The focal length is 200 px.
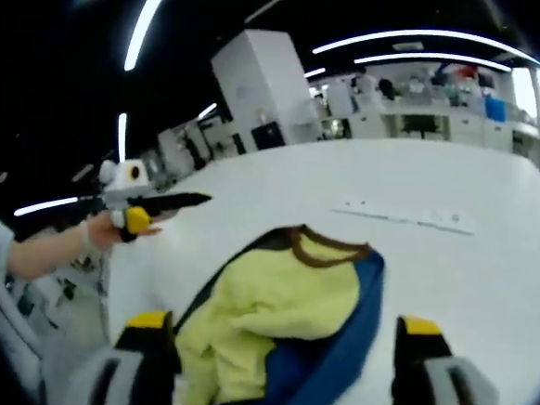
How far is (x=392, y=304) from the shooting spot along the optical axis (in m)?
0.17

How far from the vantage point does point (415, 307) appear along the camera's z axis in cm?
15.4

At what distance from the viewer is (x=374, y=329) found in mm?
151

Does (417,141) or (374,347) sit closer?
(374,347)

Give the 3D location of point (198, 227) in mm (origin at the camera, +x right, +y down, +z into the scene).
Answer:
(-226, 73, 577)

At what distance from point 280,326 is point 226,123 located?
3.59 m

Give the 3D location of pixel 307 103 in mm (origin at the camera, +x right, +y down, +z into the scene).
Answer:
(475, -1334, 2330)

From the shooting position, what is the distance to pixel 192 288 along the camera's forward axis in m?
0.33

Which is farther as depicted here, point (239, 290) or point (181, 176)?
point (181, 176)

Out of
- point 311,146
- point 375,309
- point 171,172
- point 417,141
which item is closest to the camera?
point 375,309

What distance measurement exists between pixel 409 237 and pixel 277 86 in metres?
2.84

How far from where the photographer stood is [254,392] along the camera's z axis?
112 mm

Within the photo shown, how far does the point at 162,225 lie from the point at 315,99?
2.33 m

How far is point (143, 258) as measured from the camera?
0.54 metres

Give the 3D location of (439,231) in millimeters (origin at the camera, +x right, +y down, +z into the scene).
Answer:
(279, 38, 229)

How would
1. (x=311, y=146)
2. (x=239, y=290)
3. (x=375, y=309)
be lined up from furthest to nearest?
(x=311, y=146), (x=239, y=290), (x=375, y=309)

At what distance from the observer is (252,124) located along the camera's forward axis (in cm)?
292.4

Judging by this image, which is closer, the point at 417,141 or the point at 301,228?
the point at 301,228

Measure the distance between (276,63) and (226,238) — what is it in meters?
2.98

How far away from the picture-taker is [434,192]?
31.4 cm

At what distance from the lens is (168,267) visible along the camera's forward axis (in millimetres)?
429

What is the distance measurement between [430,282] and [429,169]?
0.39 meters

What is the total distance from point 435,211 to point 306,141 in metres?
2.82
